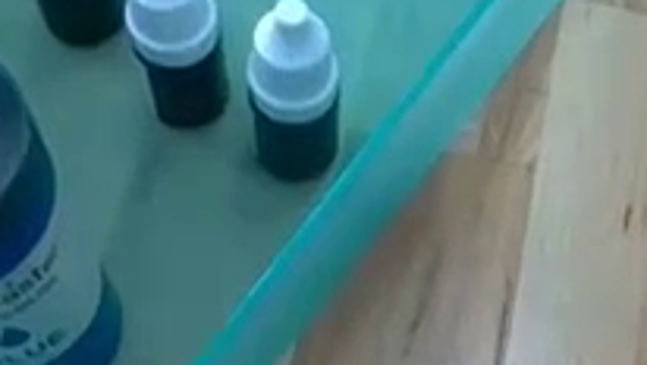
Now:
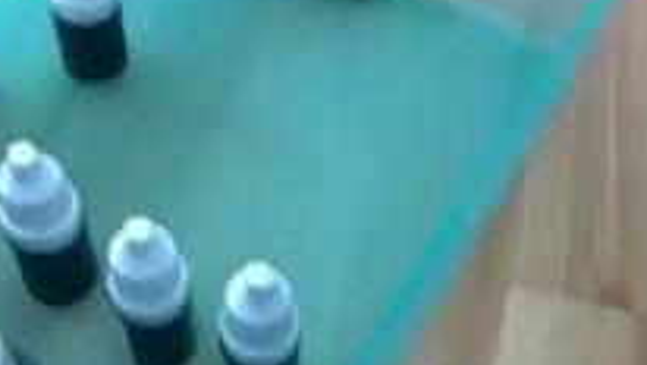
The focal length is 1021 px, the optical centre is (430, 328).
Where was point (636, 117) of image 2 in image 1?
out of view
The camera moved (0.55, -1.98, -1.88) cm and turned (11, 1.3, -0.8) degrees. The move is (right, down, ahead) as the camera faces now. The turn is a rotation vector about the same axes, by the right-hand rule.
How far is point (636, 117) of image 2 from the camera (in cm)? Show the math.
In image 1: out of view, so can't triangulate
Depth by eye ~ 32.2 cm
